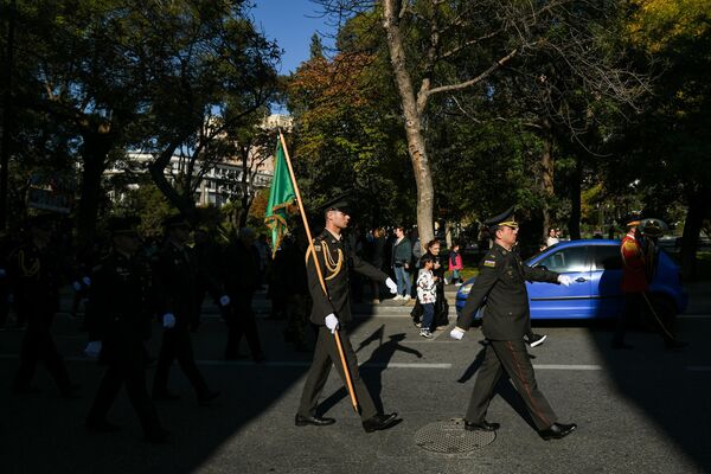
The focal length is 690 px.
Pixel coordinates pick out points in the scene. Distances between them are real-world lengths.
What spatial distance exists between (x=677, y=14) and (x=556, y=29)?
218 inches

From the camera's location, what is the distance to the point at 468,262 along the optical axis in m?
31.7

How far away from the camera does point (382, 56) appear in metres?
18.6

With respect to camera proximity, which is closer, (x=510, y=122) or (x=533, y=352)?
(x=533, y=352)

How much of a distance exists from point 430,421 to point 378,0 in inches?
523

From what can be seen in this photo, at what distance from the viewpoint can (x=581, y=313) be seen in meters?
10.5

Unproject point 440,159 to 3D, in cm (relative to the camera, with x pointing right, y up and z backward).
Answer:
(373, 342, -3017)

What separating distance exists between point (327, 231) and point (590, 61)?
43.8ft

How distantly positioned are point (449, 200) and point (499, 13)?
18.4 metres

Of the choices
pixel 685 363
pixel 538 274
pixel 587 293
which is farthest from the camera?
pixel 587 293

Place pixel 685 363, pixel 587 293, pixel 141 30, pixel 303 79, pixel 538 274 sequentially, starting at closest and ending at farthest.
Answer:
1. pixel 538 274
2. pixel 685 363
3. pixel 587 293
4. pixel 141 30
5. pixel 303 79

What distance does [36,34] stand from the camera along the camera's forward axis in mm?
21094

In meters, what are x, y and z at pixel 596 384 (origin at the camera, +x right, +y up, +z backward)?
(2.45, -1.50, -6.97)

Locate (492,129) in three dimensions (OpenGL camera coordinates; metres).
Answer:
(4.85, 3.80, -24.30)

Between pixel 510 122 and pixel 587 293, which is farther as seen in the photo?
pixel 510 122

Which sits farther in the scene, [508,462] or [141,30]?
[141,30]

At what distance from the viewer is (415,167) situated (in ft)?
53.7

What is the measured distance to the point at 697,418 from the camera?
566 cm

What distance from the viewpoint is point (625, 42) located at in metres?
19.5

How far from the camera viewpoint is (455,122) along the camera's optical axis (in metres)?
27.0

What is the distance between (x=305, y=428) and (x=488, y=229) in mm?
2294

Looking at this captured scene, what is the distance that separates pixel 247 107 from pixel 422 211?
13.9 meters

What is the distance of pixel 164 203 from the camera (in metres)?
66.2
